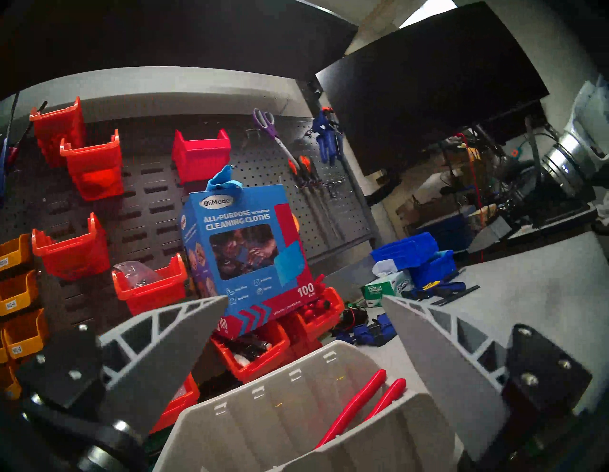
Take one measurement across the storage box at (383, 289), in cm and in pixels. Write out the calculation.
Real size ~ 15.8 cm
Endpoints: (364, 299), (410, 277)
Size in pixels = sqrt((410 - 364)**2 + (299 - 277)**2) = 51 px
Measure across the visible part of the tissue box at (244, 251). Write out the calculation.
Real size ~ 23.2 cm
Endpoints: (224, 189), (267, 321)
Size in pixels = sqrt((267 - 224)**2 + (321 - 189)**2) = 139 px
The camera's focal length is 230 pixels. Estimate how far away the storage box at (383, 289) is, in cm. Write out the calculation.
Depth = focal length * real size / size in pixels = 230 * 15.8 / 51 = 71.3 cm
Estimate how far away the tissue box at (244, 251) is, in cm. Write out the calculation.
Depth = focal length * real size / size in pixels = 230 * 23.2 / 139 = 38.4 cm
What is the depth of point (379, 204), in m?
1.139
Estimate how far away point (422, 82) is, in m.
0.568
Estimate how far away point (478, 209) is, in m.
0.944
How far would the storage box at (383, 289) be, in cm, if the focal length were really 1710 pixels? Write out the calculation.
Depth = focal length * real size / size in pixels = 1710 * 15.8 / 51 = 529.8 cm
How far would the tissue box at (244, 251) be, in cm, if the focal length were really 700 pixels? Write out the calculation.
Depth = focal length * real size / size in pixels = 700 * 23.2 / 139 = 116.8 cm
